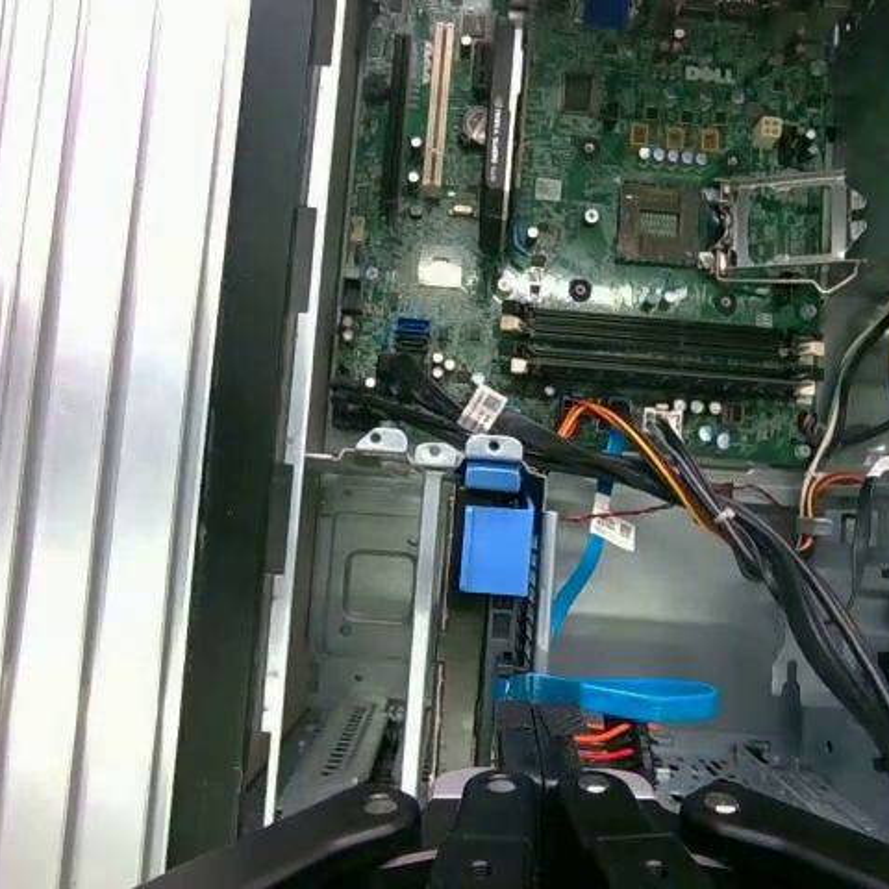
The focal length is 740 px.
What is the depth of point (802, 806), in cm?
30.7
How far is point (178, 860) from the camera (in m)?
0.197
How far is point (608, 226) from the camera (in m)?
0.376
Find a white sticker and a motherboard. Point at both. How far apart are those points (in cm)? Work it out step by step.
White sticker: pixel (484, 406), depth ≈ 29.6 cm
Motherboard: pixel (558, 152), depth ≈ 37.9 cm
Difference in the image plane ≈ 14.2 cm
Depth difference = 37.9 − 29.6 = 8.3 cm
Total distance = √(difference in the image plane² + depth difference²) = √(14.2² + 8.3²) = 16.4 cm
